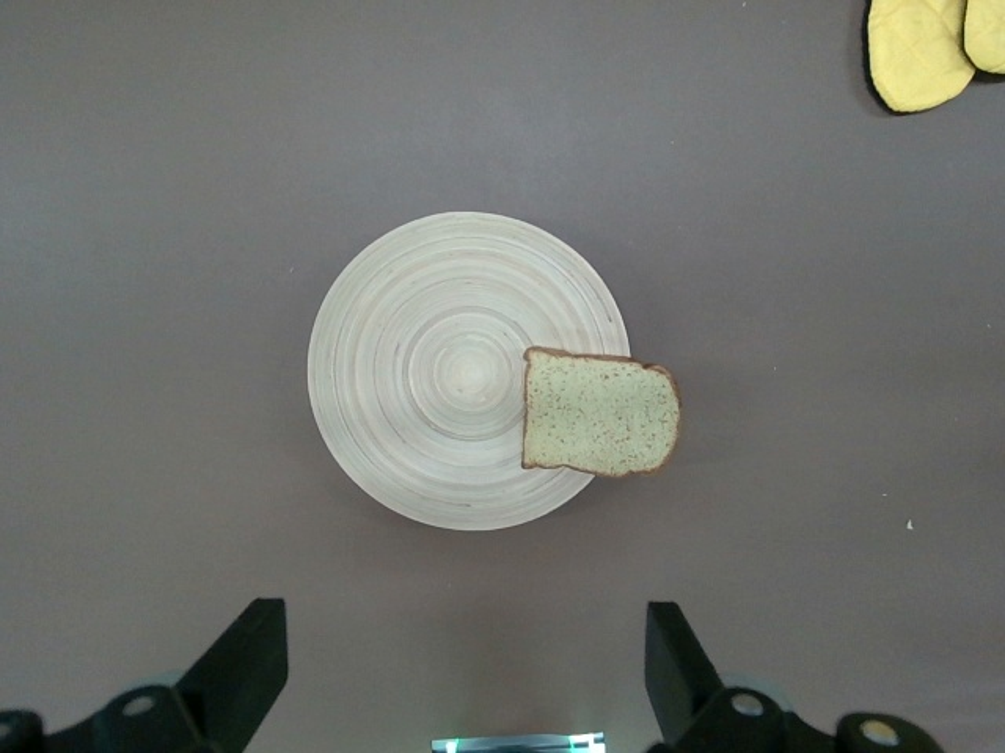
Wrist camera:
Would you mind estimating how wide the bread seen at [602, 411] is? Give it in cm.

roughly 13.7cm

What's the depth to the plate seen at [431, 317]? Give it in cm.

roughly 57.1cm

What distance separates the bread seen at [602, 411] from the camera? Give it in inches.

roughly 21.4in

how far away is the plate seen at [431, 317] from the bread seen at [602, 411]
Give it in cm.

roughly 18.1cm

